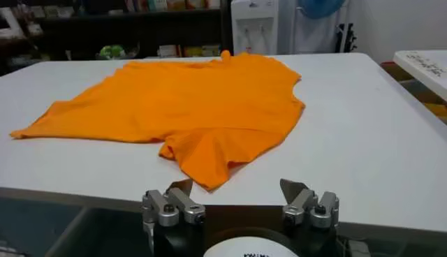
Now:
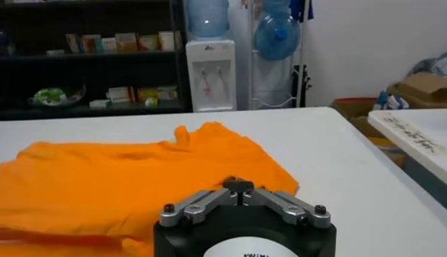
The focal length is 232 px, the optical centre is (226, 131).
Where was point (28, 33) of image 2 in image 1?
out of view
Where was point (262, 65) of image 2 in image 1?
[306, 24]
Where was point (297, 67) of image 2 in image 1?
[343, 26]
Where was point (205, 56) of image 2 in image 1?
[249, 13]
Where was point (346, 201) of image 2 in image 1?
[354, 109]
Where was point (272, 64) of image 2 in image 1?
[316, 23]
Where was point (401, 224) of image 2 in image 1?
[393, 121]
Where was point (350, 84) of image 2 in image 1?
[401, 45]
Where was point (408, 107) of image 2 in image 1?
out of view
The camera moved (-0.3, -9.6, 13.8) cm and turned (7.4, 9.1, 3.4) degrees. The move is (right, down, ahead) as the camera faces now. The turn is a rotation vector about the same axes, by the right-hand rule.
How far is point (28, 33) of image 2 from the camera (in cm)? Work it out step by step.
In image 1: out of view, so can't triangulate
Depth by eye: about 167.9 cm
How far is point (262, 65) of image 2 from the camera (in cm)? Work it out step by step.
In image 1: (306, 24)
Lens distortion: small
Without the rotation = (306, 24) rotated by (-7.4, -9.1, -3.4) degrees = (259, 59)
Parallax in y = 59 - 65 = -6 px, too small to triangulate
Depth by eye: about 178.2 cm
